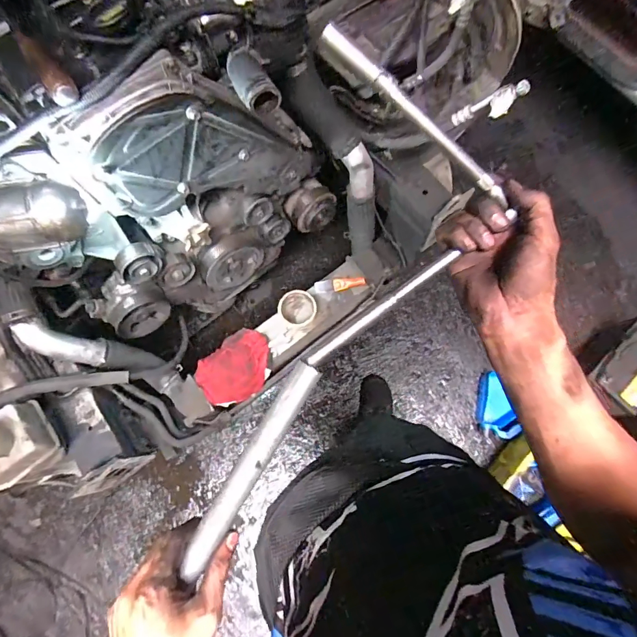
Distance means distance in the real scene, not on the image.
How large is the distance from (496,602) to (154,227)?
2.555 feet

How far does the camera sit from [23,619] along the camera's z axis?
127.0 cm

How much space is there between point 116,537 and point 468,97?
1.702 m

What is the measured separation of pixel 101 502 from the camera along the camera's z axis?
135.5 cm

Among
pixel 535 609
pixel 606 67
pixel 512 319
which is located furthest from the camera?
pixel 606 67

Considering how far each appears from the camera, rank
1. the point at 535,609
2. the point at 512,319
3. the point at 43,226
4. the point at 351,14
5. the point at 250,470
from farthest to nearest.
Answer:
the point at 351,14
the point at 43,226
the point at 250,470
the point at 512,319
the point at 535,609

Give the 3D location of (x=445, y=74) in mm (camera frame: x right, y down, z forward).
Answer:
(288, -554, 901)

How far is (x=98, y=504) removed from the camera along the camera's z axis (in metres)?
1.355

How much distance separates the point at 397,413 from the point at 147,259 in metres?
1.039

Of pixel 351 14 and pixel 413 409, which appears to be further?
pixel 413 409

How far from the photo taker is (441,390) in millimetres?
1448

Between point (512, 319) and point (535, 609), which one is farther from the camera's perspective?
point (512, 319)

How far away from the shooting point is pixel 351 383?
1443mm

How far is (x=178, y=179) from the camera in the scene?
0.622 m

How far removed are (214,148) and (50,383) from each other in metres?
0.609

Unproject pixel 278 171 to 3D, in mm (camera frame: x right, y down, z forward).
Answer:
(-79, -290, 781)

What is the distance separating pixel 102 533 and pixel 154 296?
97.3cm

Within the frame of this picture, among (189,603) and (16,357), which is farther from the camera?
(16,357)

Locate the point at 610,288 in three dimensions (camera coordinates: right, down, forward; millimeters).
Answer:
(1019, -103, 1386)

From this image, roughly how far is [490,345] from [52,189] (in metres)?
0.533

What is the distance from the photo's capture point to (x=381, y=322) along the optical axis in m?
1.462

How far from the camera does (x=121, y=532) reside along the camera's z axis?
1336mm

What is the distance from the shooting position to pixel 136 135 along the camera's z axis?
53.8cm
